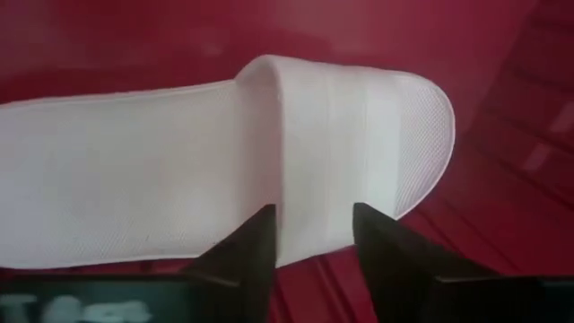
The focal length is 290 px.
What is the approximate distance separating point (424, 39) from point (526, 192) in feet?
0.454

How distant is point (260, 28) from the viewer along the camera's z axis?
0.516 feet

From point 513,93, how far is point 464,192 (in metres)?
0.086

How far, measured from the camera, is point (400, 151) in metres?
0.154

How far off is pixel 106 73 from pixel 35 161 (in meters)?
0.053

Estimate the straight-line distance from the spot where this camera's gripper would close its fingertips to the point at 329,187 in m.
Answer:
0.029

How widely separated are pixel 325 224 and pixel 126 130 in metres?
0.107

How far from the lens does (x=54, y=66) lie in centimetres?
13.2

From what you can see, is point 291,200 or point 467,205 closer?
point 291,200

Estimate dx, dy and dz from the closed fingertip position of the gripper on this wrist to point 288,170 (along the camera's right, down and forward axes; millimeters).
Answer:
(-10, -15, 16)

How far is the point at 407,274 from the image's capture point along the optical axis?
67 millimetres

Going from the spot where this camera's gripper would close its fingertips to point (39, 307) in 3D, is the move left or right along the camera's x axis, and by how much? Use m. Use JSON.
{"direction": "left", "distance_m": 0.042}

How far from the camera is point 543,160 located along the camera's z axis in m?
0.207

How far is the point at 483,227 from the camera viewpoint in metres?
0.222

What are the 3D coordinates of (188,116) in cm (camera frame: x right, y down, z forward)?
(-5.0, -2.4, 14.7)

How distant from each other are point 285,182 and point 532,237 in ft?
0.653

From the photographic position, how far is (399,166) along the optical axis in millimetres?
156

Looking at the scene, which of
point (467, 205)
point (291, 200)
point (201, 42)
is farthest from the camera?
point (467, 205)

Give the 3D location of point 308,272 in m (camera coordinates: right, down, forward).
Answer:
(0.012, 0.062, 0.165)

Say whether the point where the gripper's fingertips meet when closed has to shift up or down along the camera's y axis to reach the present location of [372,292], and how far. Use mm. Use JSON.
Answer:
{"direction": "down", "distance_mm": 21}

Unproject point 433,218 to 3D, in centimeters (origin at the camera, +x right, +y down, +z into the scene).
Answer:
(11.3, 4.3, 22.4)

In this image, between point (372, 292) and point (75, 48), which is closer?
point (372, 292)

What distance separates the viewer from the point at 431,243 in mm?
73

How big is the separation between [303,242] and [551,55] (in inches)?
8.41

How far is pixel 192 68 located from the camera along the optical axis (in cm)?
15.5

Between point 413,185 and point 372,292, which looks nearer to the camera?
point 372,292

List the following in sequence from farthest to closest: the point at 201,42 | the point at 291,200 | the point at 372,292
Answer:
the point at 201,42
the point at 291,200
the point at 372,292
